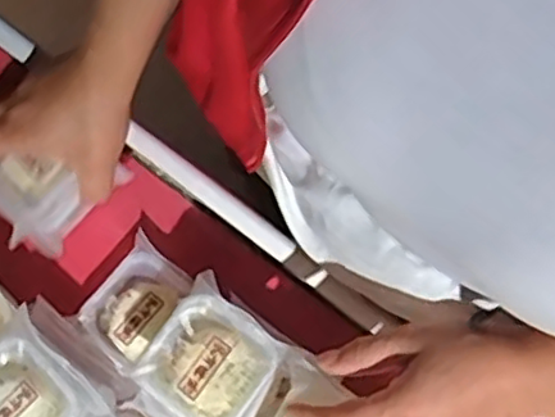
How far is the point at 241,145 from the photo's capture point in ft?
1.858

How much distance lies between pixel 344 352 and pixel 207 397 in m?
0.107

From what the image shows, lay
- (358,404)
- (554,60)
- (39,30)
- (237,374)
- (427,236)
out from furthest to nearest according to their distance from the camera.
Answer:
(39,30)
(237,374)
(358,404)
(427,236)
(554,60)

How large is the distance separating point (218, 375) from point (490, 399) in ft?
0.580

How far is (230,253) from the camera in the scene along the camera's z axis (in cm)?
61.2

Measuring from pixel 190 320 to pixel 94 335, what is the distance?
9.8 cm

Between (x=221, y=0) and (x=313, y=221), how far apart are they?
0.179 metres

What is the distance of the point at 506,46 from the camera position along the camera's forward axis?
22.8 centimetres

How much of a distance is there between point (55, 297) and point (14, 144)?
12.9 centimetres

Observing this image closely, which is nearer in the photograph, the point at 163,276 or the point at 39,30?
the point at 163,276

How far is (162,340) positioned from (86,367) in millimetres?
107

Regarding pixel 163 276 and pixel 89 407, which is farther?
pixel 163 276

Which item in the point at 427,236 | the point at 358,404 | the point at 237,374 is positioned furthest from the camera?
the point at 237,374

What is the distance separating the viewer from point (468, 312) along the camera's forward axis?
449 millimetres

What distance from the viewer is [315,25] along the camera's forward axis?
24.8 cm

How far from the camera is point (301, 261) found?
0.596 metres

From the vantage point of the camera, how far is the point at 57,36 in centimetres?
184.6

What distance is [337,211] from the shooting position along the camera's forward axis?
18.48 inches

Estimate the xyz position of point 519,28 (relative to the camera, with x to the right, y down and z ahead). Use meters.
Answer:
(0.071, -0.052, 0.224)

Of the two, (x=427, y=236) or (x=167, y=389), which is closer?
(x=427, y=236)

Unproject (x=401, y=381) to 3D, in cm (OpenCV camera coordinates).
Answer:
(6.9, 9.6, 42.7)

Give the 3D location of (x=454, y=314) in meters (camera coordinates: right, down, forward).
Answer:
(0.105, 0.063, 0.458)

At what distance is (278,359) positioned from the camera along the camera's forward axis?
0.509 metres
